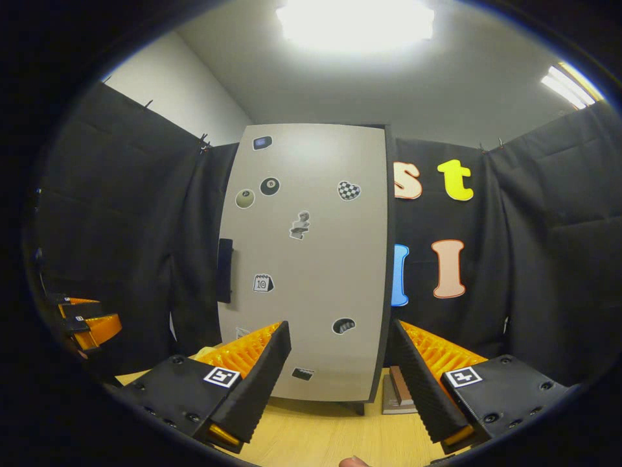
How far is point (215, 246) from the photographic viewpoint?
0.903m

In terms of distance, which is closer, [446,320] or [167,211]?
[446,320]

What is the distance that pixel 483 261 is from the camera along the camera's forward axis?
0.701m

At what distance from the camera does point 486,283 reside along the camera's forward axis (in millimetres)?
660

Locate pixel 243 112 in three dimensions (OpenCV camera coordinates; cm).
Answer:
(-87.8, -163.4, 201.9)

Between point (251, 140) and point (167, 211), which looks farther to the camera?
point (167, 211)

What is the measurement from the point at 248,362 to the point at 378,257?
0.304 meters

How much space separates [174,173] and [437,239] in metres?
1.541

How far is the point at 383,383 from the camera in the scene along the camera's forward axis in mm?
493

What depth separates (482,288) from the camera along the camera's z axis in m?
0.665

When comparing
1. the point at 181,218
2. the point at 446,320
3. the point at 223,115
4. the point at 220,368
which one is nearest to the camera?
the point at 220,368

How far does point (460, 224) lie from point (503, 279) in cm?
37.5

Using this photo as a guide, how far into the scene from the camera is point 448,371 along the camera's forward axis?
0.184 feet

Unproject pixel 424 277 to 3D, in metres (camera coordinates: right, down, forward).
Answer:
(0.491, 0.220, 0.793)

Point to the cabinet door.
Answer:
[314, 259]

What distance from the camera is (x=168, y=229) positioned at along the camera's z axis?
0.962 m

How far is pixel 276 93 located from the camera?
177.4cm

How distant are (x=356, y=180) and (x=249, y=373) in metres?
0.376
